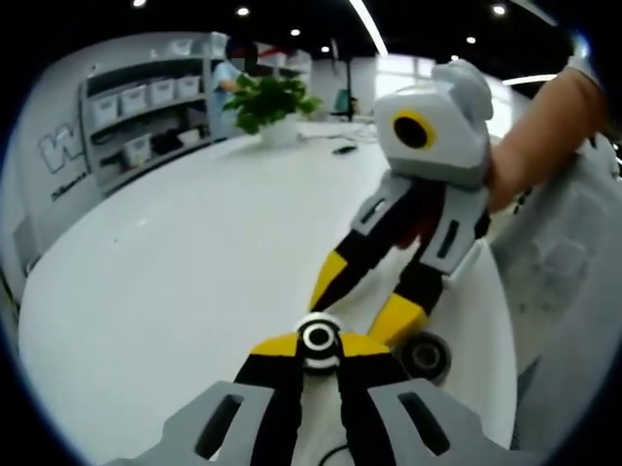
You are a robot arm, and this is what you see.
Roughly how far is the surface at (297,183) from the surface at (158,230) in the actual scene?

approximately 27.3 centimetres

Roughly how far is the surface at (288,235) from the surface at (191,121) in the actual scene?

approximately 283.4 centimetres

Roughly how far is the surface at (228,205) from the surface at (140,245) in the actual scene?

approximately 17.3 centimetres

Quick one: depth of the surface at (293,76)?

approximately 317.8 centimetres

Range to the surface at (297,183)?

approximately 38.8 centimetres

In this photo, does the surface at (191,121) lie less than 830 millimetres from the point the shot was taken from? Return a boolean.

false

